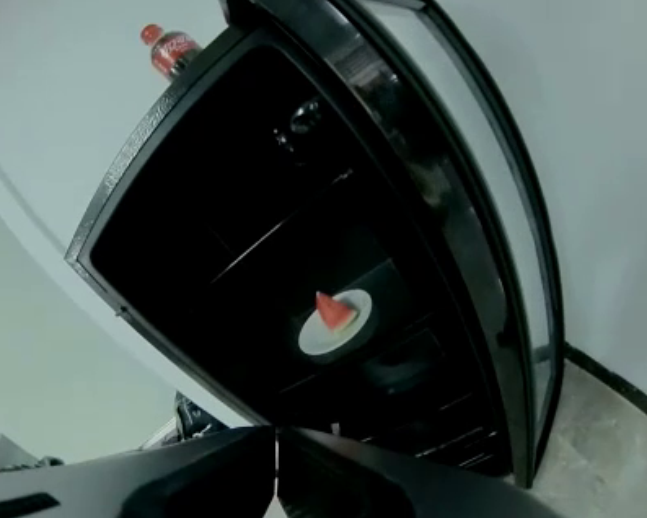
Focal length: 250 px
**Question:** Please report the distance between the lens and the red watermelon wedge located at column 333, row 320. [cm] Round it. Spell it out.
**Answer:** thirty-eight centimetres

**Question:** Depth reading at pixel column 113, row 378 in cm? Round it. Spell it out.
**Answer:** sixty-eight centimetres

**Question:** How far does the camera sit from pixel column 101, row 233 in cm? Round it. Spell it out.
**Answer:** twenty-one centimetres

